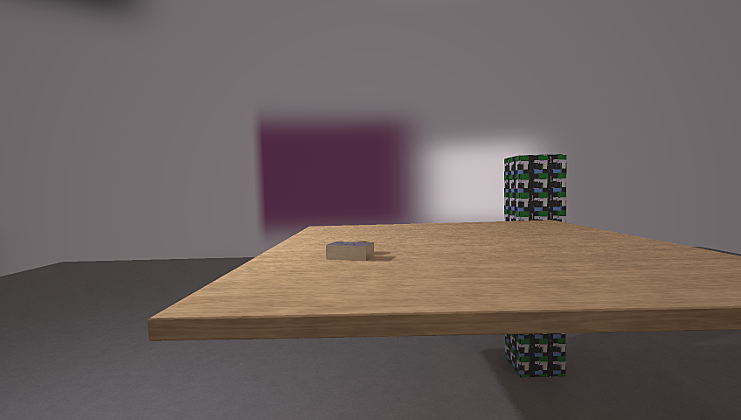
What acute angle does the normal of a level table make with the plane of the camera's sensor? 3 deg
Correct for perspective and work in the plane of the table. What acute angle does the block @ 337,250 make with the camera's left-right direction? 19 deg
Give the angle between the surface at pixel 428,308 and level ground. 1 deg
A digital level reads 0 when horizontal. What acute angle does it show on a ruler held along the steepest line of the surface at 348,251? 90 deg
